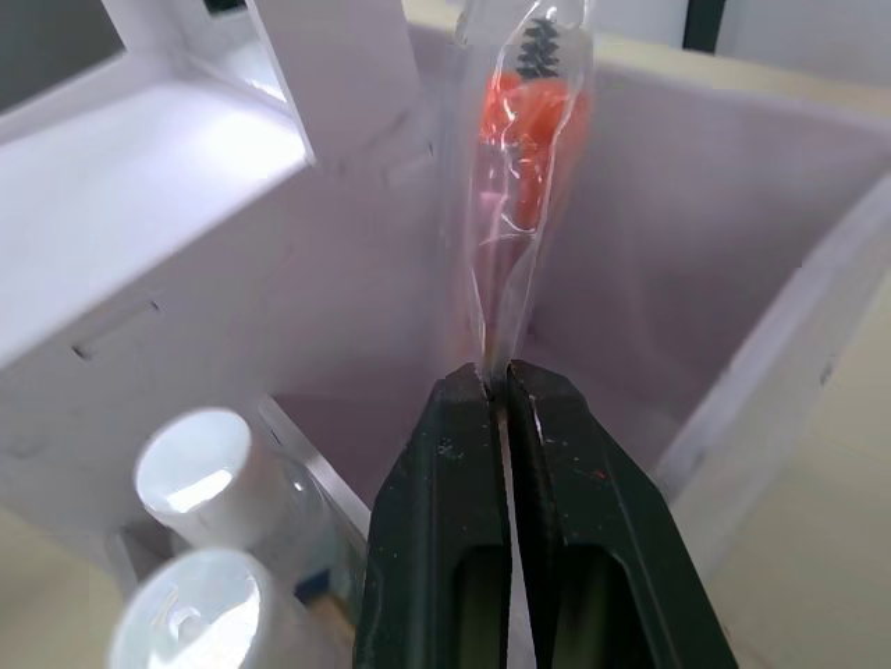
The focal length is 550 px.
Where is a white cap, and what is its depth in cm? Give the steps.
Location: (209, 481)
Endpoints: (163, 523), (260, 446)
Span in the image = sqrt((260 - 163)^2 + (523 - 446)^2) = 124 px
Physical span: about 2.2 cm
Depth = focal length * physical span / span in the image = 550 * 2.2 / 124 = 9.8 cm
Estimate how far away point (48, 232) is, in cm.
14.9
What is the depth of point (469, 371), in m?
0.088
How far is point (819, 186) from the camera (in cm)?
11.9
